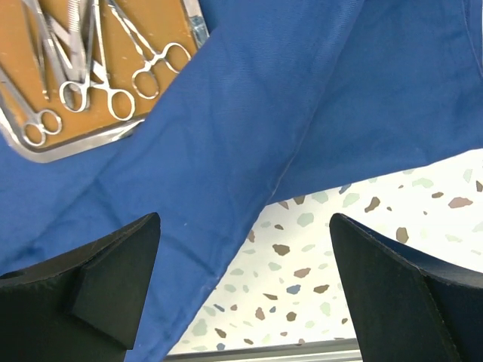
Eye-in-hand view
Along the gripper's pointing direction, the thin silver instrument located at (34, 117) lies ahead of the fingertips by 18.3 centimeters.
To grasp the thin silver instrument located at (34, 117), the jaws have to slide left.
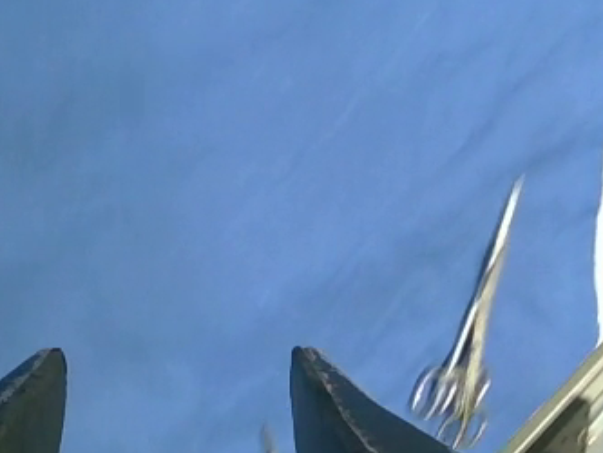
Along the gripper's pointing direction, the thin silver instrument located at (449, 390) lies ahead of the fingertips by 13.7 centimeters.
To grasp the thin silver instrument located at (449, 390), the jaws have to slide right.
